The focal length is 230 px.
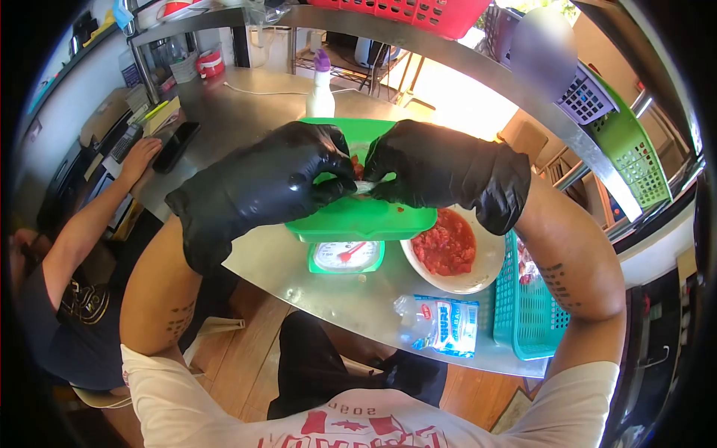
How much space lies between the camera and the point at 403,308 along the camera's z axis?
363 mm

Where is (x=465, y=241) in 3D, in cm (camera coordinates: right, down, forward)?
(20.7, 2.9, 42.2)

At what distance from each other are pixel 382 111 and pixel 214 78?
67.1cm

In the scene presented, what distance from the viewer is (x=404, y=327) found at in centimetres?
36.2

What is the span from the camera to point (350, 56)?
89.9 cm

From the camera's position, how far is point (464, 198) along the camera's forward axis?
15.8 cm

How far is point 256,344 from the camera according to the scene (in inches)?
37.68

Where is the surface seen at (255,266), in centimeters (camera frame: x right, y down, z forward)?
(-18.6, 7.1, 37.5)

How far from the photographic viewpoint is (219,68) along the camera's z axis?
605mm

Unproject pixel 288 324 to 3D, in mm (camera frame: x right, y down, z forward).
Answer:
(-211, 287, 612)

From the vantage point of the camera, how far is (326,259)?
0.344 m

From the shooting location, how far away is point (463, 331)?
1.133 ft

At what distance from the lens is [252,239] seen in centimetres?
38.9

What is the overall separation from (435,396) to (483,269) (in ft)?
1.289
